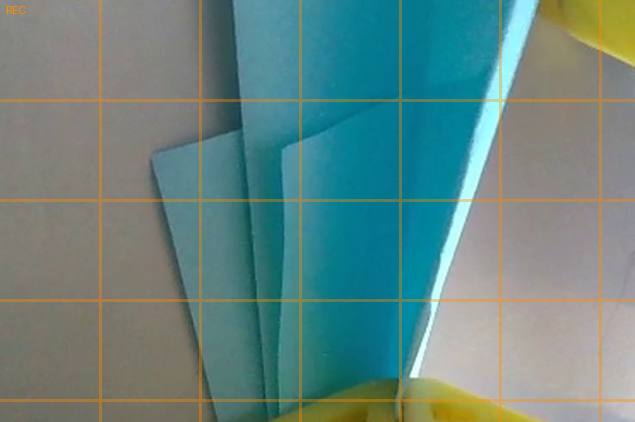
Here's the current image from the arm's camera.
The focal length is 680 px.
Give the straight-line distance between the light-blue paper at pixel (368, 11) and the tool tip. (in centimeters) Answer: The light-blue paper at pixel (368, 11) lies roughly 5.5 cm from the fingertips.
